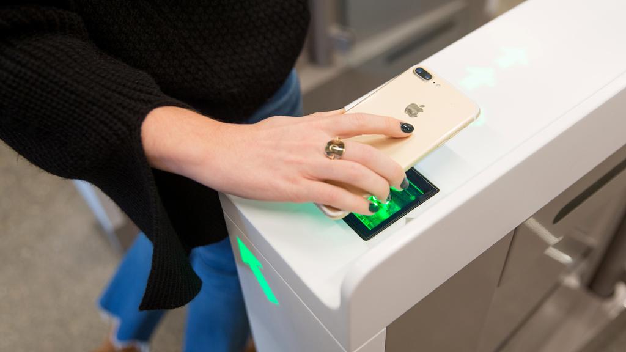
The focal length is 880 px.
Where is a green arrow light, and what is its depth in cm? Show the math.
Location: (256, 270)
Edge pixels: (236, 237), (277, 305)
Apparent size = √((277 - 236)² + (305 - 237)²) = 79 px
Actual size ≈ 7.0 cm
Distance = focal length · actual size / apparent size = 880 · 7.0 / 79 = 78.0 cm
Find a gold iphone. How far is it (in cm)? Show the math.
Location: (414, 110)
Edge pixels: (318, 204), (452, 86)
Apparent size = √((452 - 318)² + (204 - 86)²) = 179 px
Actual size ≈ 14.5 cm
Distance = focal length · actual size / apparent size = 880 · 14.5 / 179 = 71.3 cm
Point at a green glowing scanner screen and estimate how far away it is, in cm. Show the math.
Location: (394, 206)
Edge pixels: (355, 231), (428, 182)
Apparent size = √((428 - 355)² + (231 - 182)²) = 88 px
Actual size ≈ 7.1 cm
Distance = focal length · actual size / apparent size = 880 · 7.1 / 88 = 71.0 cm
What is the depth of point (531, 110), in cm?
73.8
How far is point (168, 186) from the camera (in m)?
0.797
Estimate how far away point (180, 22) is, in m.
0.784
